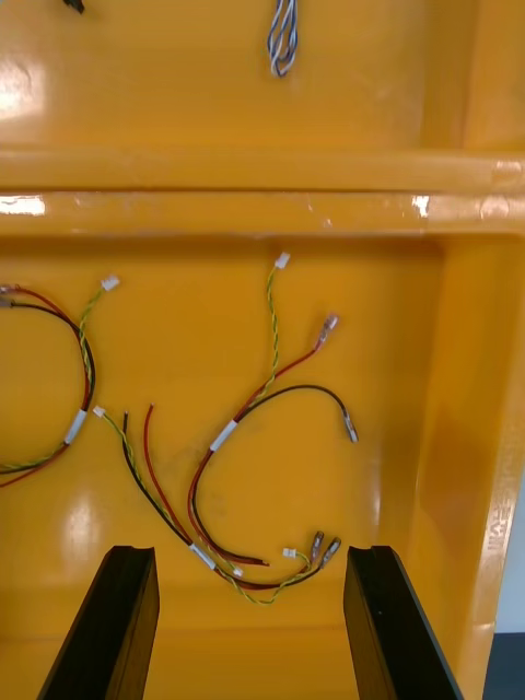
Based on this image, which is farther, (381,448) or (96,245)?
(381,448)

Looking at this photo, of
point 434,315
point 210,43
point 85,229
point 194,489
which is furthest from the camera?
point 194,489

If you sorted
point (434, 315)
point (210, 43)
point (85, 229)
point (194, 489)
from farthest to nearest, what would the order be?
point (194, 489), point (434, 315), point (210, 43), point (85, 229)

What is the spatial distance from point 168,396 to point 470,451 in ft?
0.54

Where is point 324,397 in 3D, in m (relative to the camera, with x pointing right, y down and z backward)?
(0.042, 0.029, -0.258)

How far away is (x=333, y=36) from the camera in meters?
0.21

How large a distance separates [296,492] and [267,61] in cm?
24.1

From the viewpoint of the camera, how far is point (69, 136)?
212mm

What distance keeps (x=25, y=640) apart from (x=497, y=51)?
44.2cm

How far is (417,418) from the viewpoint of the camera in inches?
10.41

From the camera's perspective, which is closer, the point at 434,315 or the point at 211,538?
the point at 434,315

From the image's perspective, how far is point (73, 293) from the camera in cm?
23.3

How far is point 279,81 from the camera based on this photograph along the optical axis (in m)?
0.21

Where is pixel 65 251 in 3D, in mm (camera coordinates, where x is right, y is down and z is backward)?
(-99, -52, -226)

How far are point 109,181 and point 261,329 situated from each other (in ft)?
0.38

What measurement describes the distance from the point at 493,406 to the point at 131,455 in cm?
19.8

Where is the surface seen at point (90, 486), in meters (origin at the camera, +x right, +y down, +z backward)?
(-0.101, 0.084, -0.266)

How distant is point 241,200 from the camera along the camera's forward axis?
0.16 m

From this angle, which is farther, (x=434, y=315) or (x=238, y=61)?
(x=434, y=315)

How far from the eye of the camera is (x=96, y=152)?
0.16 m

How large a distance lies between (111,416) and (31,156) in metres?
0.15

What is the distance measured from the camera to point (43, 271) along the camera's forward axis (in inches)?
9.02

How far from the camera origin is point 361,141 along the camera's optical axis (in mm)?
220
